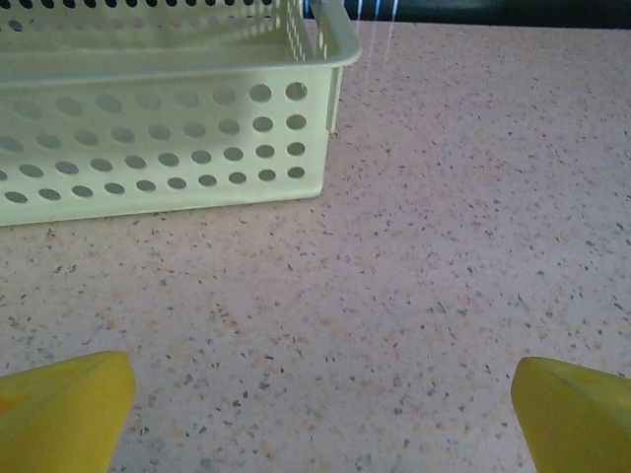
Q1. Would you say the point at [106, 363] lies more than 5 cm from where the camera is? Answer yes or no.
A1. yes

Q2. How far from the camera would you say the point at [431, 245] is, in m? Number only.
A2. 0.200

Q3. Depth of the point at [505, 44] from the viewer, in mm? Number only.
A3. 355

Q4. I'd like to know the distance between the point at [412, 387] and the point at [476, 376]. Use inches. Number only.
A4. 1.1

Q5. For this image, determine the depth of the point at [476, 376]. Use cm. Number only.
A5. 15.7

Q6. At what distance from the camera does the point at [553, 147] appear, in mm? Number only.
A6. 257

